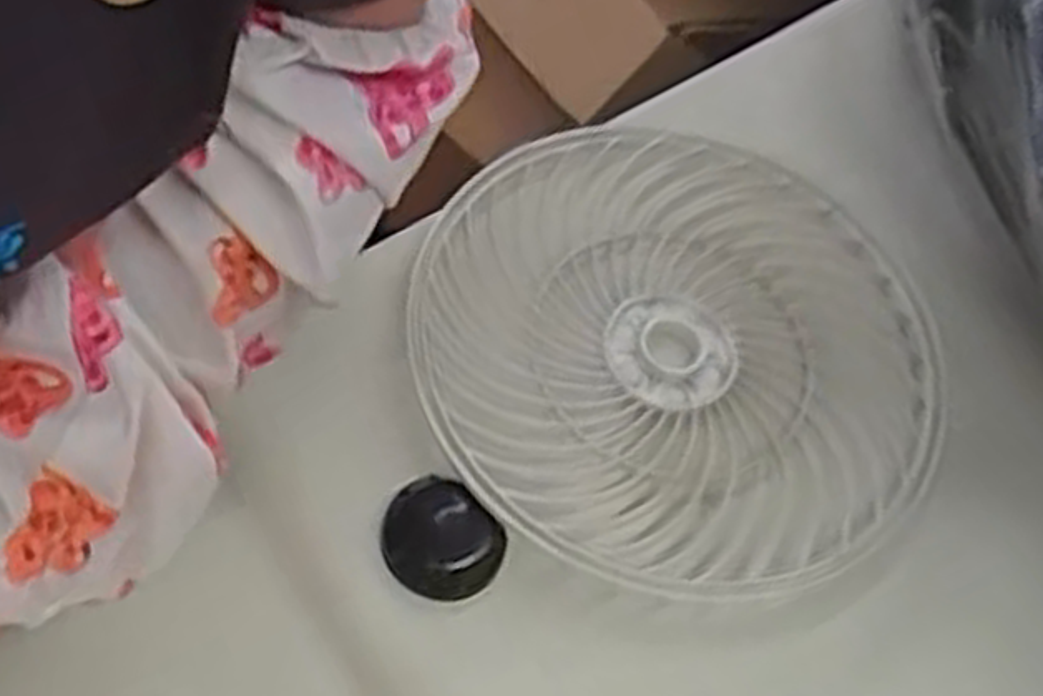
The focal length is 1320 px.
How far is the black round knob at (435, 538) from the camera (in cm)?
42.5
